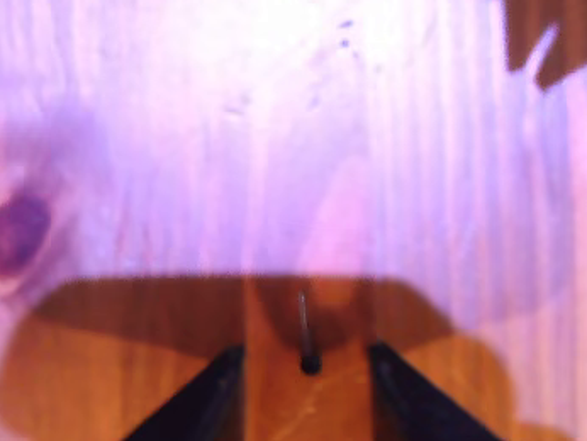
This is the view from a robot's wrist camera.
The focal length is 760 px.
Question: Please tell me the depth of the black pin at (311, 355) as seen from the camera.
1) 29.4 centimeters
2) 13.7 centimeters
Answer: 2

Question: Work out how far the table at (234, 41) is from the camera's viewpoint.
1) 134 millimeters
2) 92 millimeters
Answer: 1

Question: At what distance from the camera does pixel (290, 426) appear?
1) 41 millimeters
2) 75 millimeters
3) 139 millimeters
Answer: 3

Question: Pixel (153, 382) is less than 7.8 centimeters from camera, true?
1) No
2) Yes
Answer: 1

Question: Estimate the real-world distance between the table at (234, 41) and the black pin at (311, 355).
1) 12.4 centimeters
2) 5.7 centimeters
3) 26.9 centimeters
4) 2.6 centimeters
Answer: 2

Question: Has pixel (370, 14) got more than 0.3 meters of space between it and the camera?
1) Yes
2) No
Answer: 2

